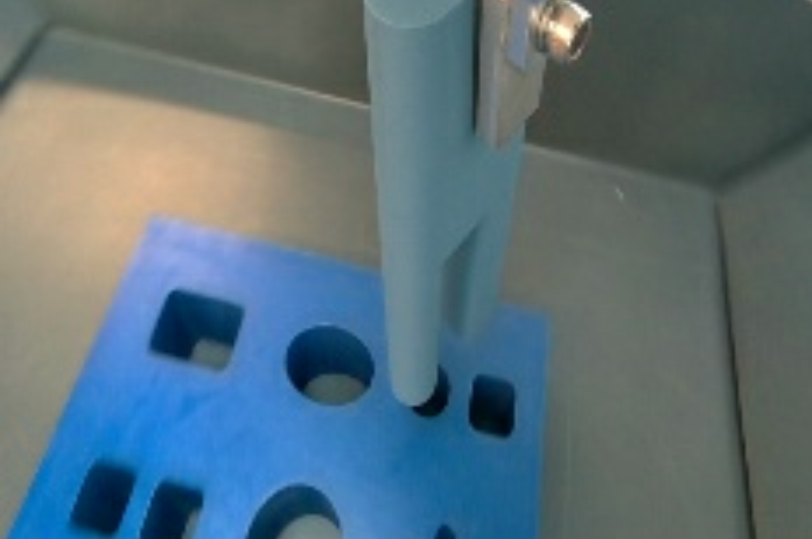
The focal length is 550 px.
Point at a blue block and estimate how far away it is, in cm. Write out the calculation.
Location: (155, 435)
Edges: (57, 428), (539, 452)
Apparent size = √((539 - 57)² + (452 - 428)²) = 483 px
Real size ≈ 23.0 cm
Distance = focal length · real size / apparent size = 550 · 23.0 / 483 = 26.2 cm
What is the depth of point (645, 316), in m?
0.360
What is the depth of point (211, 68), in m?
0.432
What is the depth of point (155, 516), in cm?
25.0
